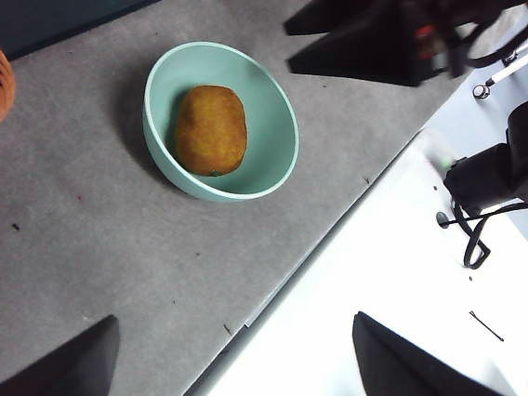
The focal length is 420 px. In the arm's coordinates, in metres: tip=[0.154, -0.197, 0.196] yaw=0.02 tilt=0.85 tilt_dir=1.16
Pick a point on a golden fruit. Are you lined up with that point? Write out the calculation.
Golden fruit: at (210, 128)
Where the gripper would land if lowered vertically: (121, 367)
Gap right in the picture ≈ 0.036 m
Gap up in the picture ≈ 0.158 m
Picture right, in the arm's axes = (cos(yaw), sin(yaw)) = (cos(0.02), sin(0.02)) = (1.000, 0.020)
Picture up, in the arm's axes = (-sin(yaw), cos(yaw)) = (-0.020, 1.000)
Move = gap right × picture right + gap up × picture up = 0.036 × (1.000, 0.020) + 0.158 × (-0.020, 1.000) = (0.033, 0.159) m
Target = tip + move = (0.154, -0.197) + (0.033, 0.159) = (0.187, -0.038) m
Distance to move = √(0.033² + 0.159²) = 0.162 m
Lined up (within 0.02 m)? 0.162 ≥ 0.02, so no
